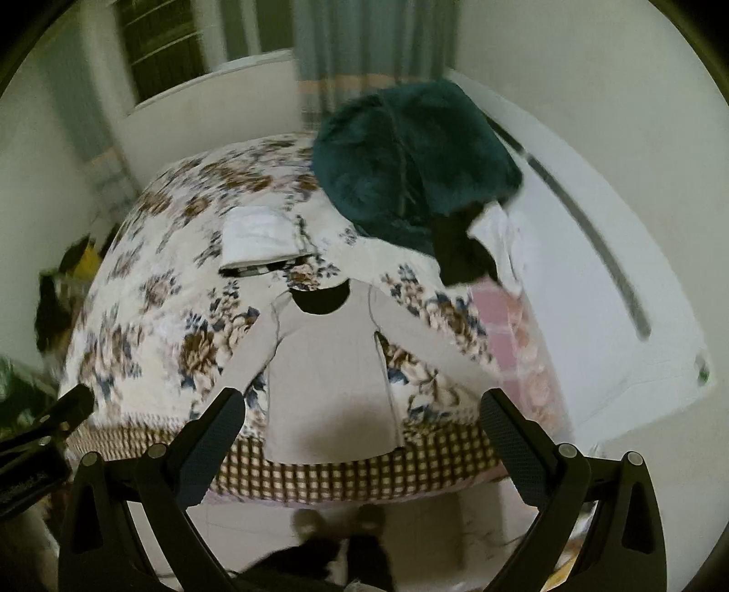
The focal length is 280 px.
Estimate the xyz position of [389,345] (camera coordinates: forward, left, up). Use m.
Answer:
(0.579, -0.052, -0.084)

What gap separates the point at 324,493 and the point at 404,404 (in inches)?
9.05

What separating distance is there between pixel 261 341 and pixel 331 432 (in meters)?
0.249

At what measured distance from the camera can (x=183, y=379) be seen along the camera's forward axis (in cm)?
53.8

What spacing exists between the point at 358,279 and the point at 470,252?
0.309 metres

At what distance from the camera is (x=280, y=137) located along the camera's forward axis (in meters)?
1.170

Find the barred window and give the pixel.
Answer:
[155, 50]

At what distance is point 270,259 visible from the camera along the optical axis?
0.707 m

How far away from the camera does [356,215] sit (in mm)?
781

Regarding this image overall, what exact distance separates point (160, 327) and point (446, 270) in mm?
773

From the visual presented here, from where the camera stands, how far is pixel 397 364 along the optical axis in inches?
21.90

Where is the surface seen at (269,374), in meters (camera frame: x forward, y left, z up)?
(0.553, 0.199, -0.145)

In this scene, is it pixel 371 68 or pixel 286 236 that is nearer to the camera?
pixel 286 236

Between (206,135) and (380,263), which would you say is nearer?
(380,263)

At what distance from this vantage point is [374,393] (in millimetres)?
528

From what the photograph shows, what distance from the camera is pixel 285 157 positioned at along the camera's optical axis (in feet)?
3.405

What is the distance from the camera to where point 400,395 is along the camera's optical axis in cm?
52.4
